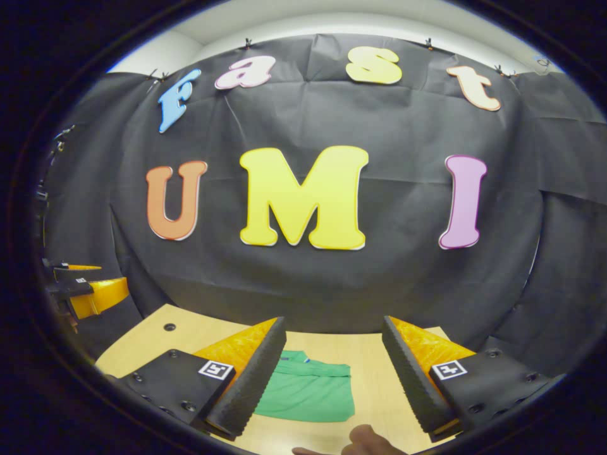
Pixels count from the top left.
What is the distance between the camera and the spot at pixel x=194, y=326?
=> It's about 58.5 cm away.
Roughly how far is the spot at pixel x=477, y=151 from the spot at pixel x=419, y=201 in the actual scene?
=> Roughly 30.1 cm in a straight line.
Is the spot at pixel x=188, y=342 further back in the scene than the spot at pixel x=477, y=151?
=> yes
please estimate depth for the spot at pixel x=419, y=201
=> The depth is 47.2 cm.
